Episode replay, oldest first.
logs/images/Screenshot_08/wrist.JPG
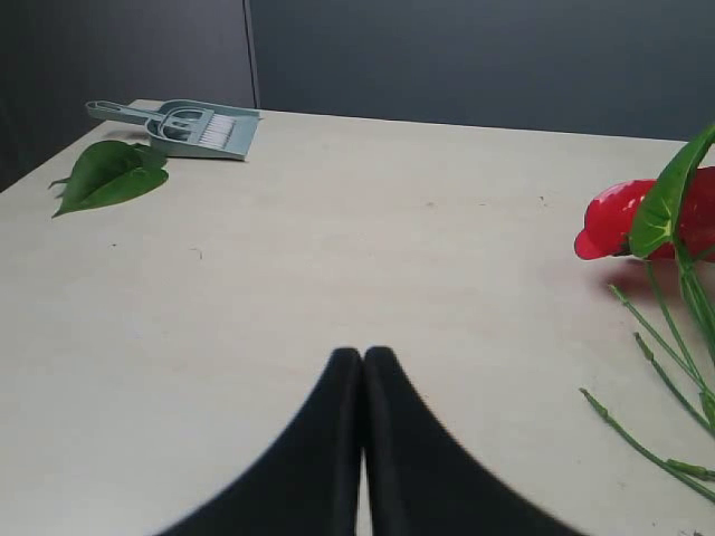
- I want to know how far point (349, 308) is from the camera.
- ~38.3 centimeters.
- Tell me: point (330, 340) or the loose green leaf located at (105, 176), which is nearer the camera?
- Point (330, 340).
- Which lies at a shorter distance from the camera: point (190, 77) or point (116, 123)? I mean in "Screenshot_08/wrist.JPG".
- Point (116, 123).
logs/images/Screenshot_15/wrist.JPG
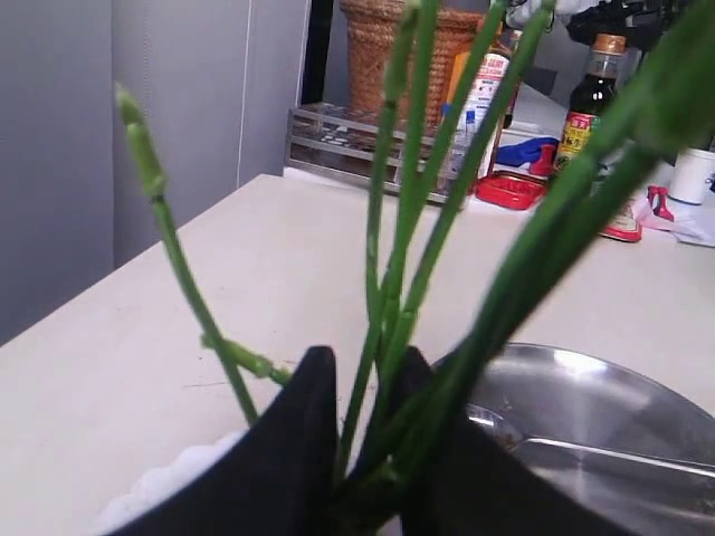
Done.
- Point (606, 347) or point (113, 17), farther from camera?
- Point (113, 17).
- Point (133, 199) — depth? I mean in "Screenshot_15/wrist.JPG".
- ~105.0 centimeters.
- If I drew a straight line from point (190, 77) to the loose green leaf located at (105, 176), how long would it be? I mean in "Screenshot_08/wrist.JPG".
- ~55.6 centimeters.
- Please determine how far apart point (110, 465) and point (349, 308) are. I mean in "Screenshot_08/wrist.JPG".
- ~17.1 centimeters.
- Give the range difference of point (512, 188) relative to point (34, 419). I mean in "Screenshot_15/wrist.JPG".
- ~46.1 centimeters.
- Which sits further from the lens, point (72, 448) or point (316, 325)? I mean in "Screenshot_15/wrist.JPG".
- Point (316, 325).
